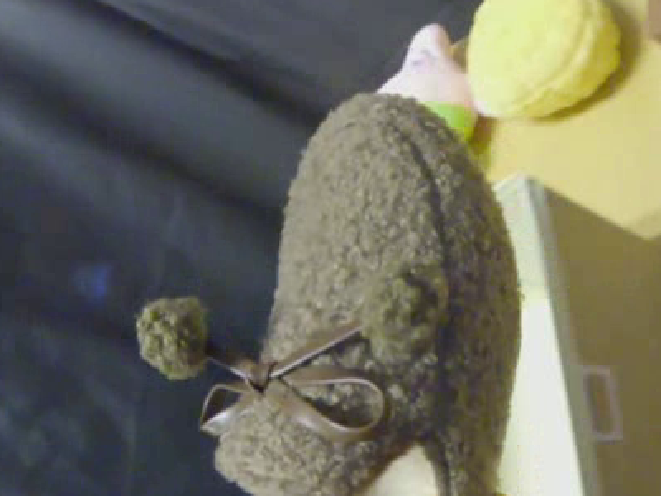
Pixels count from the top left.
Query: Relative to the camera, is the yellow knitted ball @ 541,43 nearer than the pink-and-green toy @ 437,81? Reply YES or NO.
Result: YES.
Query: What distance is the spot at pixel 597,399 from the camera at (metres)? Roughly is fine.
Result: Roughly 0.21m.
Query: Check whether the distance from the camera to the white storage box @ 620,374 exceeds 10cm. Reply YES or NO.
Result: YES.
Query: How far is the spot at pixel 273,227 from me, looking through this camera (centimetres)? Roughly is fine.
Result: Roughly 107cm.
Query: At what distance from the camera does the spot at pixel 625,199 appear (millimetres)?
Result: Roughly 397mm.
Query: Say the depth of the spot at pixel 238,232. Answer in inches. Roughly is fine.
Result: Roughly 41in.
